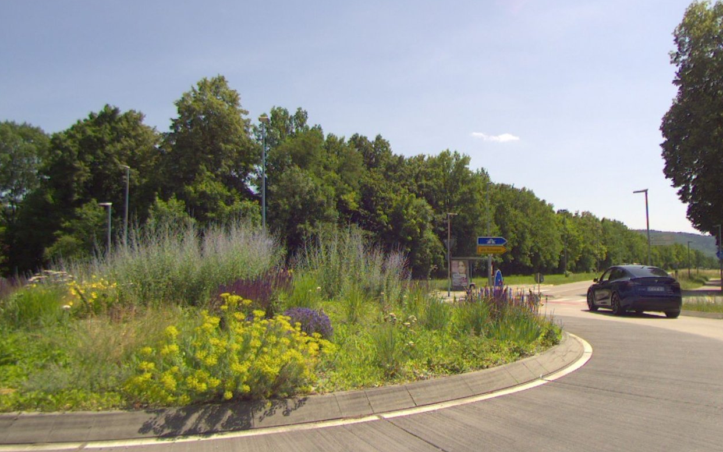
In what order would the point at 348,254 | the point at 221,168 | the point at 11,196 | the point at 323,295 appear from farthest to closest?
the point at 11,196
the point at 221,168
the point at 348,254
the point at 323,295

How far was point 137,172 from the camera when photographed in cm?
5558

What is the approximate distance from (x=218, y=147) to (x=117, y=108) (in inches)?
603

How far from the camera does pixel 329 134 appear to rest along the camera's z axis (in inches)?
2433

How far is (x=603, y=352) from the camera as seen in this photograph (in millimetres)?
8197

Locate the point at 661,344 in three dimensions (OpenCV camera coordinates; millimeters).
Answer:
(4907, 1863, 9067)

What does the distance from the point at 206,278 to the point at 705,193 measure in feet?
139

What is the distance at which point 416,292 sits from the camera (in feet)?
35.8

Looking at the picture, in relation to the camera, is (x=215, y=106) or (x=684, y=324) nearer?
(x=684, y=324)

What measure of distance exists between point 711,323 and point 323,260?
368 inches

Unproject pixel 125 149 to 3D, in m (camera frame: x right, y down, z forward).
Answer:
(-21.97, -6.85, 54.99)

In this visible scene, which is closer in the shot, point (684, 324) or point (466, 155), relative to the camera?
point (684, 324)

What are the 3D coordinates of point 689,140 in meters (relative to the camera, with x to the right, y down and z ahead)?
(23.92, -6.02, 40.63)

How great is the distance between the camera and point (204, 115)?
2027 inches

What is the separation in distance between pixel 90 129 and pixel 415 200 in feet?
103

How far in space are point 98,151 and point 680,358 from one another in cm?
5631

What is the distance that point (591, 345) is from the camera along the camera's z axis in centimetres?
898

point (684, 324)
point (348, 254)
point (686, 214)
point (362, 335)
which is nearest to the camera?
point (362, 335)

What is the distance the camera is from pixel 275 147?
51145mm

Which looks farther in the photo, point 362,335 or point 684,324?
point 684,324

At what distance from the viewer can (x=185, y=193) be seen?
49.9 m

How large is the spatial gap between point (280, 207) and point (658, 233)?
2924cm

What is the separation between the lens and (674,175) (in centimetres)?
4348
